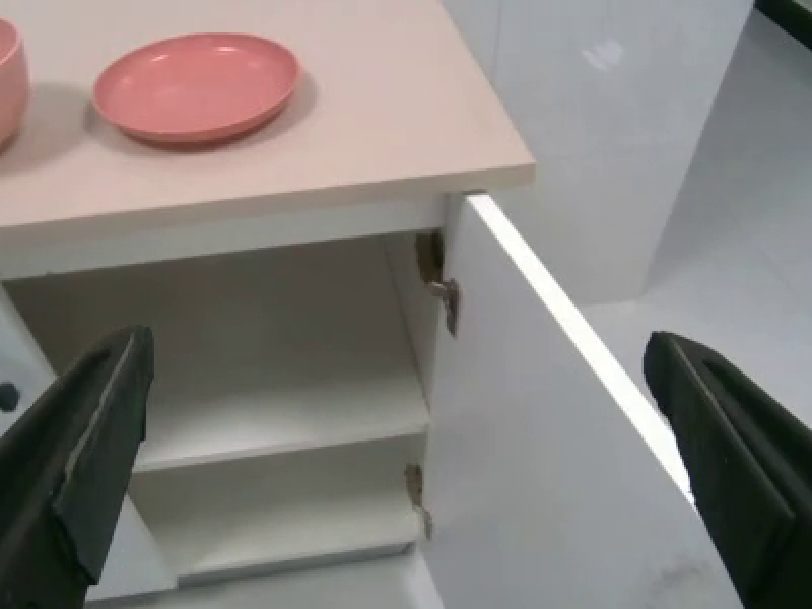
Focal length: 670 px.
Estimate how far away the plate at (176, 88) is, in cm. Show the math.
True size ≈ 16.9 cm
Opposite edges: (94, 88), (295, 88)
Apparent size = 295 - 94 = 201 px
Distance = focal length · true size / apparent size = 670 · 16.9 / 201 = 56.3 cm
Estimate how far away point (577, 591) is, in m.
0.524
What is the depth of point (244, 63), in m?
0.618
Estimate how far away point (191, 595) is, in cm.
109.2
